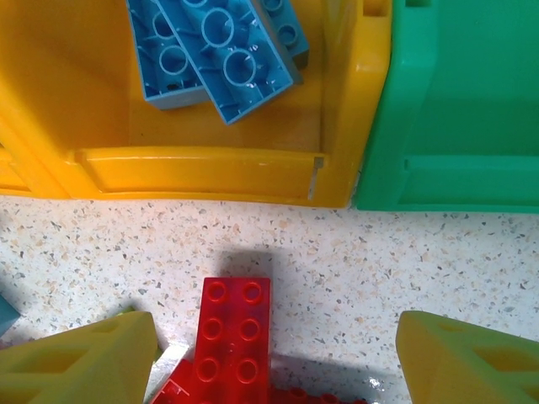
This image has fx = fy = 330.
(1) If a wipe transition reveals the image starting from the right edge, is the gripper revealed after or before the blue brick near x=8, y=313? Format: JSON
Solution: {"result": "before"}
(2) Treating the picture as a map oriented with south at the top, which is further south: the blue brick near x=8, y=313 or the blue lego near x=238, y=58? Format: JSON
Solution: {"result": "the blue lego"}
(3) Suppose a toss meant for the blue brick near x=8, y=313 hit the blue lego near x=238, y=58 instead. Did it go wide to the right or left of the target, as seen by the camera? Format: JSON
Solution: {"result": "right"}
